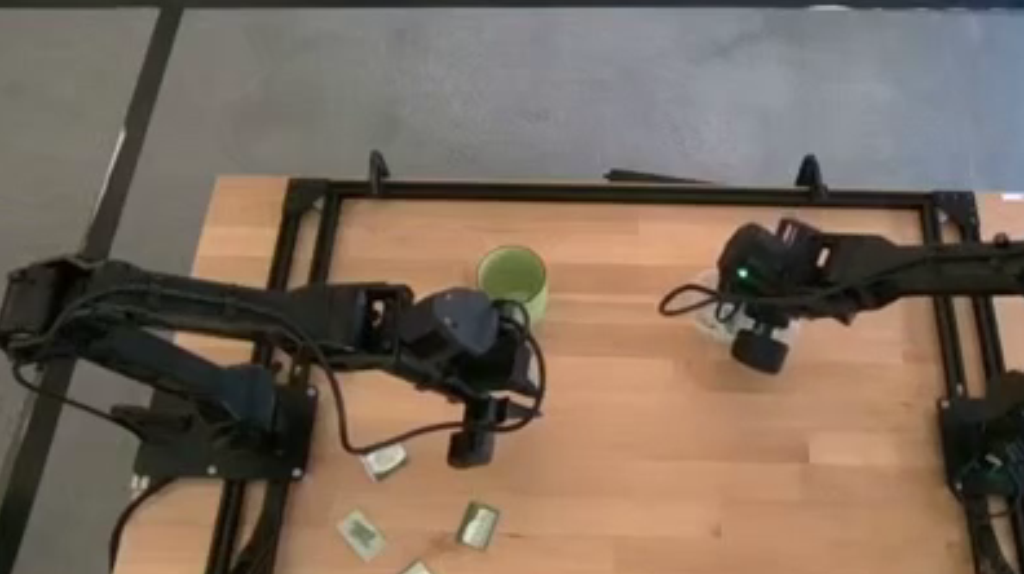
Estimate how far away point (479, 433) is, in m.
0.819
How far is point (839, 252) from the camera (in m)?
0.831
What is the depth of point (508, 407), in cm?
85.3
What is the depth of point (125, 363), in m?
0.775
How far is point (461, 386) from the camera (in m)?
0.827
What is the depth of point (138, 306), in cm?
67.8
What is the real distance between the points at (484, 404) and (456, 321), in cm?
14.4
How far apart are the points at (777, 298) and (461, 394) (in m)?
0.369
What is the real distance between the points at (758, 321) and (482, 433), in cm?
37.3
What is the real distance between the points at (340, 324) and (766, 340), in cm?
49.7
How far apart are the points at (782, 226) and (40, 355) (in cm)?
76.7
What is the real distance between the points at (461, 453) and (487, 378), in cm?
8.4
